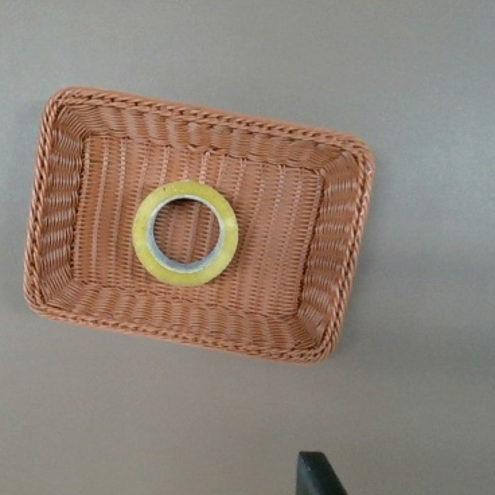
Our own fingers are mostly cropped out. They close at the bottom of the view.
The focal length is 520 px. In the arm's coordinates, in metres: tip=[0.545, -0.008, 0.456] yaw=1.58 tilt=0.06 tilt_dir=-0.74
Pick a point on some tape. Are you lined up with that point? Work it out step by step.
Tape: pixel (168, 271)
Where the gripper would land: (185, 286)
Gap right in the picture ≈ -0.019 m
Gap up in the picture ≈ 0.018 m
Picture right, in the arm's axes = (cos(yaw), sin(yaw)) = (cos(1.58), sin(1.58)) = (-0.009, 1.000)
Picture up, in the arm's axes = (-sin(yaw), cos(yaw)) = (-1.000, -0.009)
Move = gap right × picture right + gap up × picture up = -0.019 × (-0.009, 1.000) + 0.018 × (-1.000, -0.009) = (-0.018, -0.019) m
New position = tip + move = (0.545, -0.008) + (-0.018, -0.019) = (0.527, -0.027) m
Length of the move = √((-0.018)² + (-0.019)²) = 0.026 m
Lined up (within 0.02 m)? 0.026 ≥ 0.02, so no
